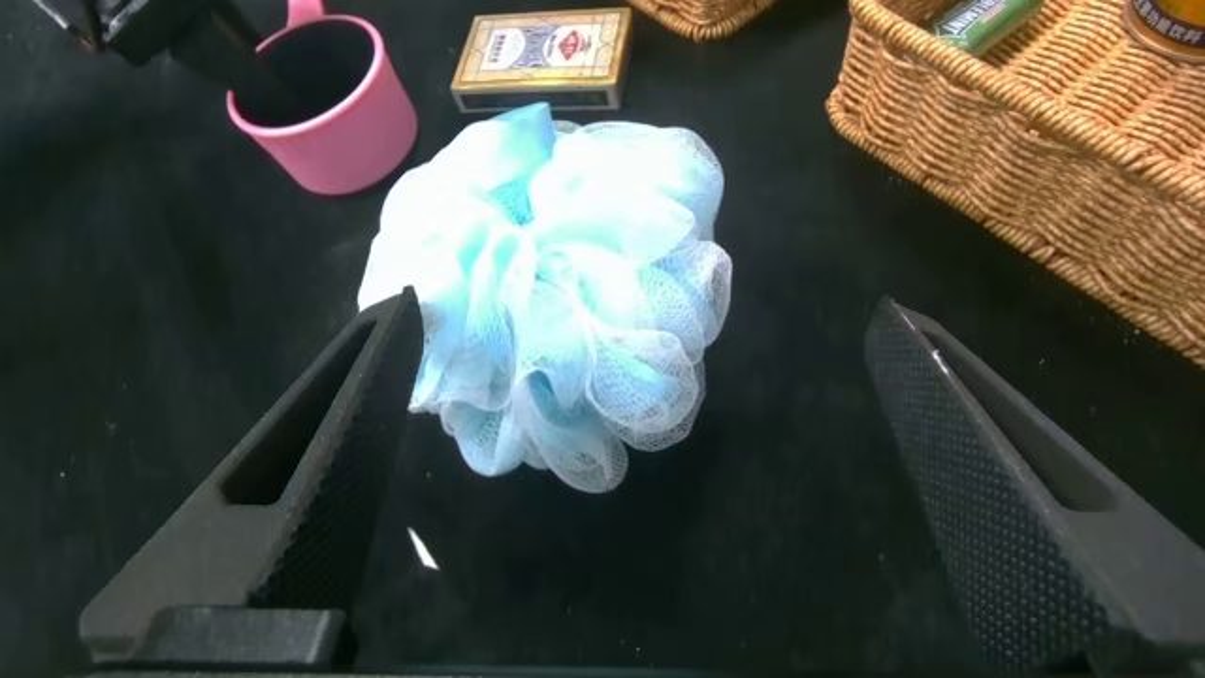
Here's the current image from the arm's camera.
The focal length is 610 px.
Tell me how wide the pouf located at (x=556, y=264) is.
Answer:
The pouf located at (x=556, y=264): about 12.2 cm.
